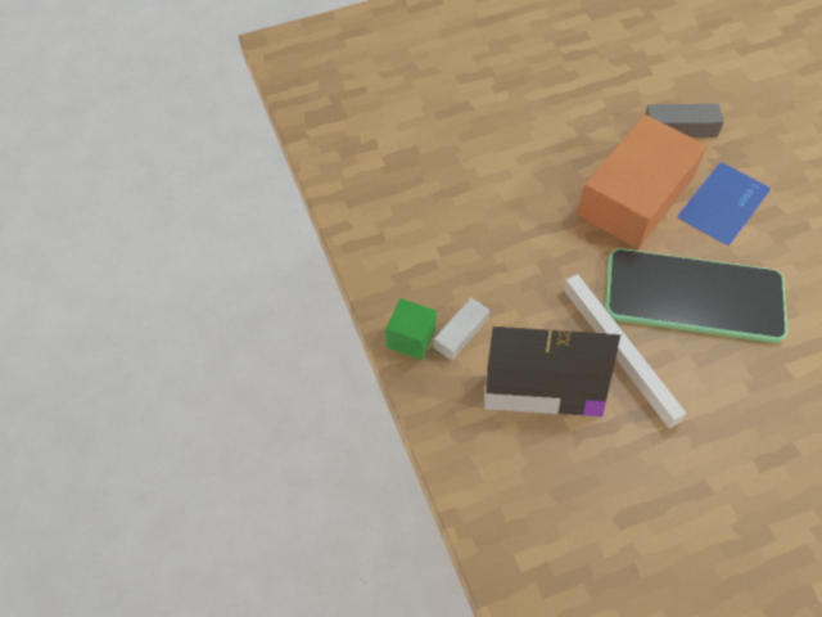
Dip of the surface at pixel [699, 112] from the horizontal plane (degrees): 0
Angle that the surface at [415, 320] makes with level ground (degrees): 0
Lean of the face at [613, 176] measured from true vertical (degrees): 90
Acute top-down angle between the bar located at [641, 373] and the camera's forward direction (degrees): 28
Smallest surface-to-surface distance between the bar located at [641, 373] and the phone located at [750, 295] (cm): 0.6
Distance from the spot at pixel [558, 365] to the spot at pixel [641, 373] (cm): 8.0
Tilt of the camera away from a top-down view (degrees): 31
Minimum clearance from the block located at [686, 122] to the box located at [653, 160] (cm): 1.7
